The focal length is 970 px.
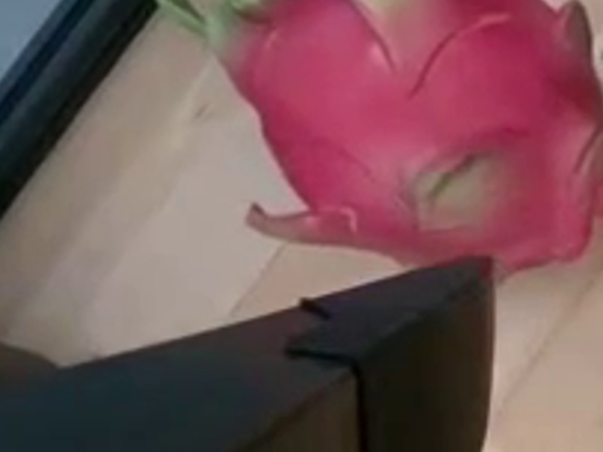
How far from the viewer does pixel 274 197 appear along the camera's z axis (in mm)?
354

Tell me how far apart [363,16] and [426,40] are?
0.054 feet

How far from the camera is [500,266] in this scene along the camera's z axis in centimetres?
26.9

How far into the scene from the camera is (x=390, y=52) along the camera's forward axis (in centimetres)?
24.1

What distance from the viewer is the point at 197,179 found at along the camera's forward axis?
0.370 meters

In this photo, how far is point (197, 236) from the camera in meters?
0.365

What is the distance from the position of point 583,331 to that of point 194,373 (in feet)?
0.845

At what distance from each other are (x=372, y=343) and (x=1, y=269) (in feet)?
1.164

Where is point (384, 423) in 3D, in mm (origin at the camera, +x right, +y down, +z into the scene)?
(6, 13, 64)

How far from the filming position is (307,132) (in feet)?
0.842

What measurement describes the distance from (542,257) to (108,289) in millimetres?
173

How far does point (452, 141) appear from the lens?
0.793ft

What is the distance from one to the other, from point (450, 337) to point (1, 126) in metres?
0.341

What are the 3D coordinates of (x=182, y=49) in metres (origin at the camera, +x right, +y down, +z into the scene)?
(-0.042, -0.067, 0.383)

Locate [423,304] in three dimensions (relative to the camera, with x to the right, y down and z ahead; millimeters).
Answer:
(10, 6, 76)

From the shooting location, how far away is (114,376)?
60 mm

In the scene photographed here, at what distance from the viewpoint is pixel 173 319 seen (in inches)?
14.28
